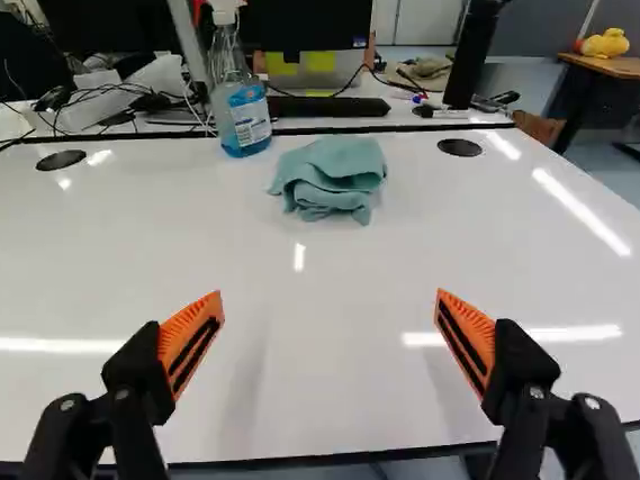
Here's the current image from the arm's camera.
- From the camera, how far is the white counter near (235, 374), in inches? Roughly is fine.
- roughly 9 inches
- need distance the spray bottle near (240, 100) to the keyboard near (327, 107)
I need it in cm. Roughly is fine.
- roughly 28 centimeters
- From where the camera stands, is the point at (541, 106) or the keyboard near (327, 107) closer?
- the keyboard near (327, 107)
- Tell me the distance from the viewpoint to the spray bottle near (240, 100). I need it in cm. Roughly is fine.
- roughly 49 centimeters
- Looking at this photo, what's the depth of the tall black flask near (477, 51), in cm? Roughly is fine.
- roughly 63 centimeters
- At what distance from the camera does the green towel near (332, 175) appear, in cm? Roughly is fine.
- roughly 38 centimeters
